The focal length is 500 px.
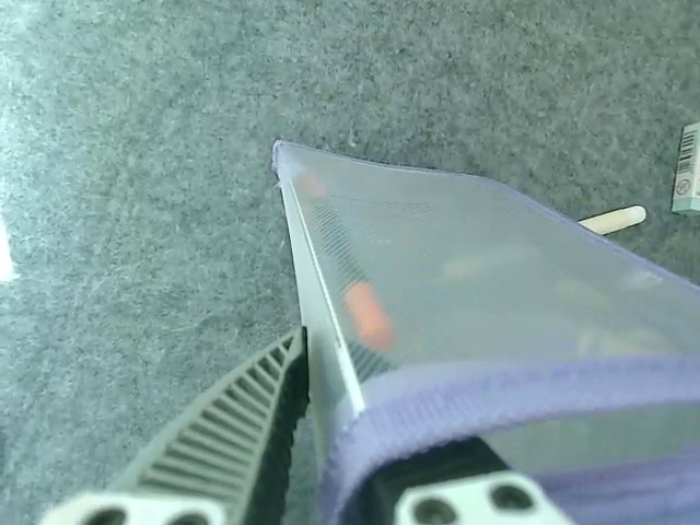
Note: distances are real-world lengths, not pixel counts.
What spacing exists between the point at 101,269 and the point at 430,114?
17.7cm

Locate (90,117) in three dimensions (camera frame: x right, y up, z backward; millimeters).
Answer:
(-112, 63, -223)

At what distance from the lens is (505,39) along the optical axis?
0.826 ft

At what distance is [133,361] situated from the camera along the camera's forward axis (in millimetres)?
243

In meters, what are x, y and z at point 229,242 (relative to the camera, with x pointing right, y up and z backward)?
(-0.054, 0.008, -0.242)

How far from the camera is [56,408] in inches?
9.48

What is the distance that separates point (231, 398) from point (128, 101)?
17.3 centimetres

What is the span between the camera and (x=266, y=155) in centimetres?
23.9

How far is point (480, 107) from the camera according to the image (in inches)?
10.04

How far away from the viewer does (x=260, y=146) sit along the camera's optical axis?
0.24m

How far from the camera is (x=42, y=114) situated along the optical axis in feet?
0.72

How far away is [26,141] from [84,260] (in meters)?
0.06

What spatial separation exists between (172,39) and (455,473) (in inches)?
8.50

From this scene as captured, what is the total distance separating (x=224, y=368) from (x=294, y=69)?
150mm

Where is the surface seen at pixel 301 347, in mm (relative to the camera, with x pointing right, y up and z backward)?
(-10, -24, -131)

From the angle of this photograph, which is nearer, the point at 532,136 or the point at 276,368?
the point at 276,368

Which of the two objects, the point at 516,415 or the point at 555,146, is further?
the point at 555,146

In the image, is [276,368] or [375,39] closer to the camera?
[276,368]

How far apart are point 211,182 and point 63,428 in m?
0.14

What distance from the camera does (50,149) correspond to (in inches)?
8.76

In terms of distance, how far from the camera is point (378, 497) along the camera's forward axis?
0.271 feet
